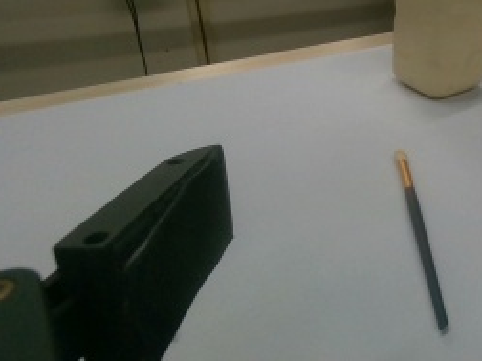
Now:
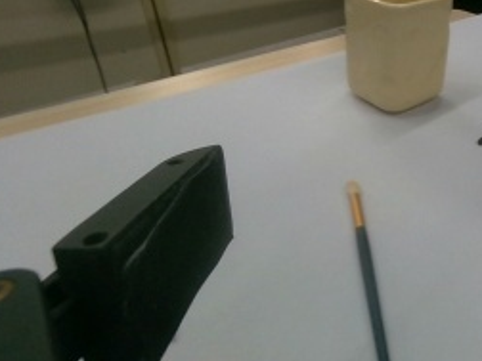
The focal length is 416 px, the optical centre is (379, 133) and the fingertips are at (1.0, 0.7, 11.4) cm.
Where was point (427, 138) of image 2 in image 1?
[469, 121]
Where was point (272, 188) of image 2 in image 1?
[322, 154]
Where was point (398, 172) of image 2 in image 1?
[443, 147]
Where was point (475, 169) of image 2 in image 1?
out of view
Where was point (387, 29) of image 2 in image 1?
[436, 15]
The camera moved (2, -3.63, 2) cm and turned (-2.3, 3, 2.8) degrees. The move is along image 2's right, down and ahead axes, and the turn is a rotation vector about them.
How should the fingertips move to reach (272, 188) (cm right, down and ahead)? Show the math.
Match in image 1: (322, 154)
Lens distortion: small
Without the rotation = (322, 154) rotated by (2.3, -3, -2.8) degrees = (300, 141)
Disparity in y = 141 - 188 = -47 px
Pixels from centre = 141 - 133 = 8 px
Depth = (focal length * move down - pixels from centre * move ahead) / disparity = (416 * (-3.63) - 8 * 2) / (-47) = (-1510.08 - 16) / (-47) = -1526.08 / (-47) = 32.5 cm
Right of the camera = (x - centre x) * depth / focal length = (272 - 379) * 32.5 / 416 = -8.4 cm
Down from the camera = (y - centre y) * depth / focal length = (188 - 133) * 32.5 / 416 = 4.3 cm
Offset = (right, down, depth) - fingertips = (-8.4, 4.3, 32.5) - (1.0, 0.7, 11.4) = (-9.4, 3.6, 21.1) cm
Between the fingers? no
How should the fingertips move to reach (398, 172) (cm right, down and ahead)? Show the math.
Match in image 1: (443, 147)
Lens distortion: small
Without the rotation = (443, 147) rotated by (2.3, -3, -2.8) degrees = (421, 128)
Disparity in y = 128 - 172 = -44 px
Pixels from centre = 128 - 133 = -5 px
Depth = (focal length * move down - pixels from centre * move ahead) / disparity = (416 * (-3.63) - (-5) * 2) / (-44) = (-1510.08 - (-10)) / (-44) = -1500.08 / (-44) = 34.1 cm
Right of the camera = (x - centre x) * depth / focal length = (398 - 379) * 34.1 / 416 = 1.6 cm
Down from the camera = (y - centre y) * depth / focal length = (172 - 133) * 34.1 / 416 = 3.2 cm
Offset = (right, down, depth) - fingertips = (1.6, 3.2, 34.1) - (1.0, 0.7, 11.4) = (0.6, 2.5, 22.7) cm
Between the fingers? no
